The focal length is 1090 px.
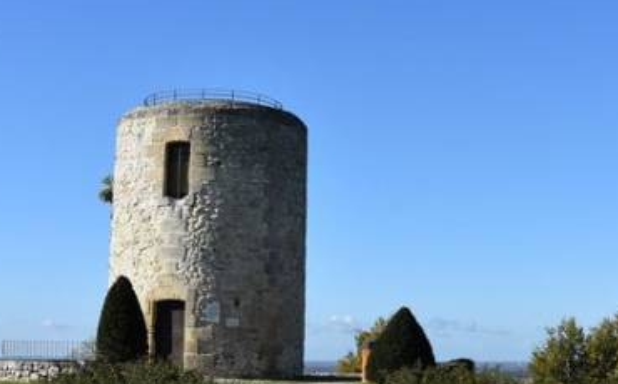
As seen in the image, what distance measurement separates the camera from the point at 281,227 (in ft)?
98.6

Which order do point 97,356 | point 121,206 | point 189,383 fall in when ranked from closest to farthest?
point 189,383 → point 97,356 → point 121,206

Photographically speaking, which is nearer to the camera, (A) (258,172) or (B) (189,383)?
(B) (189,383)

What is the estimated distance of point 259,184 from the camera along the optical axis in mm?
29566

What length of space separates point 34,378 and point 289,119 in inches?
385

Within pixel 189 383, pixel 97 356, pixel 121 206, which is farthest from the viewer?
pixel 121 206

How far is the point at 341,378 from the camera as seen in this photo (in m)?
32.2

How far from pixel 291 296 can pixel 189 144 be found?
505 centimetres

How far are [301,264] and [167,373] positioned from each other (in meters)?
9.77

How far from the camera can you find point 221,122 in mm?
29499

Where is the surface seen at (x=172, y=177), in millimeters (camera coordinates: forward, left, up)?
(29802, 3671, 391)

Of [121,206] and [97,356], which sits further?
[121,206]

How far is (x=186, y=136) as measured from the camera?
29.6 metres

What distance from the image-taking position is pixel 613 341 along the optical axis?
40.6 m

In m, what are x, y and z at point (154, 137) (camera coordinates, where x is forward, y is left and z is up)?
(30.00, 4.20, 1.49)

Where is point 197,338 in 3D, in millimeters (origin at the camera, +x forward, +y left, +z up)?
(28999, 2889, -3814)

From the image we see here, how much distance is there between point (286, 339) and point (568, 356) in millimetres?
15070

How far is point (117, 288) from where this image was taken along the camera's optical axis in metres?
27.5

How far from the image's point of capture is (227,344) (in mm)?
29116

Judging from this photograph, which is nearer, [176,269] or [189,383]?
[189,383]

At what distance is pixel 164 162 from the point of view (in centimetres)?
2975

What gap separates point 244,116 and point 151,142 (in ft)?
8.77

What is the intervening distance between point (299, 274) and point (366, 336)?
1558cm
